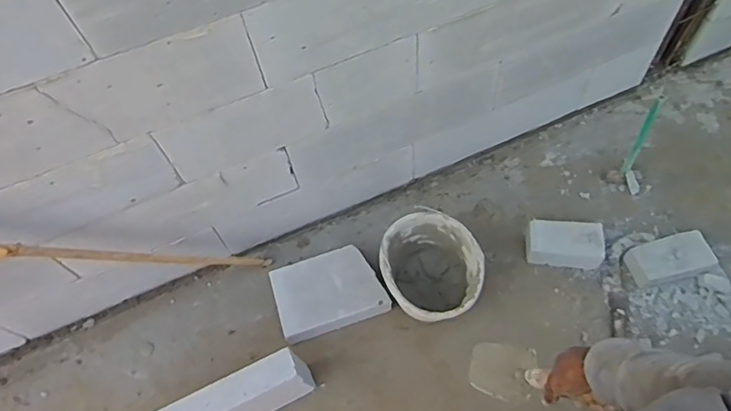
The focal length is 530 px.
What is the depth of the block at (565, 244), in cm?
152.5
